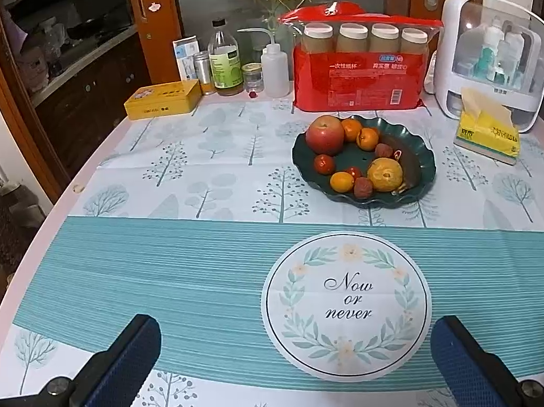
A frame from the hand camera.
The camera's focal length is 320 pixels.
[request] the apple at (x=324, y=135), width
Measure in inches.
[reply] 2.6 in.
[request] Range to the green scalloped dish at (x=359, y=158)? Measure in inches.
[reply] 21.1 in.
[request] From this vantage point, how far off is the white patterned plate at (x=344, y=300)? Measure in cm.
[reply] 36.8 cm.
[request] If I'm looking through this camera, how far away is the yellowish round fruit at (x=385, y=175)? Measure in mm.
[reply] 450 mm.
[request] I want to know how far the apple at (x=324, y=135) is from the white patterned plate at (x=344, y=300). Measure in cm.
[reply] 27.8 cm.
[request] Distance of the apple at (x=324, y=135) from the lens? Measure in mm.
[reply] 514 mm.
